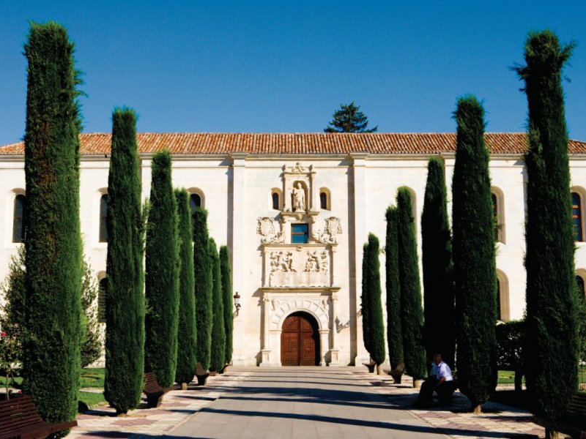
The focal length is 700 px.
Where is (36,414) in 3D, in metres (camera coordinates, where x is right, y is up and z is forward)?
(-3.68, -2.81, 10.13)

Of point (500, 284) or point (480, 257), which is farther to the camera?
point (500, 284)

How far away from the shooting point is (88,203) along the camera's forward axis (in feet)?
116

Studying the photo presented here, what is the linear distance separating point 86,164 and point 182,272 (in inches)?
692

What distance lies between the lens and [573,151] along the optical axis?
35.9 m

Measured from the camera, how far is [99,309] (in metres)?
26.7

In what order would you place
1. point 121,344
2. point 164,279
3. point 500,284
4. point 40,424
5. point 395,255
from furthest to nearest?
1. point 500,284
2. point 395,255
3. point 164,279
4. point 121,344
5. point 40,424

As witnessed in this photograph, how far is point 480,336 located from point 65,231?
8535 millimetres

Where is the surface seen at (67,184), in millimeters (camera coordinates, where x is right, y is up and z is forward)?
(-3579, 565, 11187)

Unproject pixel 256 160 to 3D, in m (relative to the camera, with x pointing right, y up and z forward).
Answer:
(-1.89, 3.01, 35.82)

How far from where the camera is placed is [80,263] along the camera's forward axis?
37.1ft

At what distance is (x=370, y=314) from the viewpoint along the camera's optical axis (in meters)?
29.4

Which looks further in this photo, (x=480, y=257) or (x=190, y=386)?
(x=190, y=386)

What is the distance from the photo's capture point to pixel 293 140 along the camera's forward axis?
38.0 m

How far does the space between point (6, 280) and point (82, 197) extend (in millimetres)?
6836

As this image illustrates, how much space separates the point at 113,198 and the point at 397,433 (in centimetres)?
751

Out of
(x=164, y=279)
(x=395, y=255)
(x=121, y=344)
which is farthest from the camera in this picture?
(x=395, y=255)

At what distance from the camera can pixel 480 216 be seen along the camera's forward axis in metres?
15.1

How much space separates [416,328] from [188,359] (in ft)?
22.8

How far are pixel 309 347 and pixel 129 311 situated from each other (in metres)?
21.3

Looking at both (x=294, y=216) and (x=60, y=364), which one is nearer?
(x=60, y=364)

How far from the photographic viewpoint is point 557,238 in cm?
1194

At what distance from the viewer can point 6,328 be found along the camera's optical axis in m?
23.4
